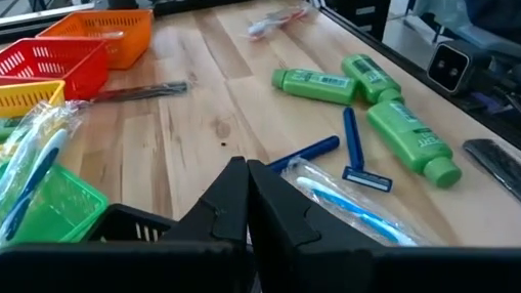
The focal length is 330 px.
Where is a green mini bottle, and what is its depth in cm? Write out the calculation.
Pixel: (416, 144)
Opposite edges: (374, 106), (455, 182)
Size in the image = sqrt((455 - 374)**2 + (182 - 106)**2) = 111 px
Physical size ~ 10.1 cm
Distance from the camera = focal length * physical size / size in the image = 330 * 10.1 / 111 = 30.0 cm
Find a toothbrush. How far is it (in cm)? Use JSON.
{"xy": [384, 227], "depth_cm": 24.7}
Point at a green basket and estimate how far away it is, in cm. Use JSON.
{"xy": [68, 205], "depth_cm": 27.6}
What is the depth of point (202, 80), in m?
0.474
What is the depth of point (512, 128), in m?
0.323
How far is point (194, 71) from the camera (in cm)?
49.6
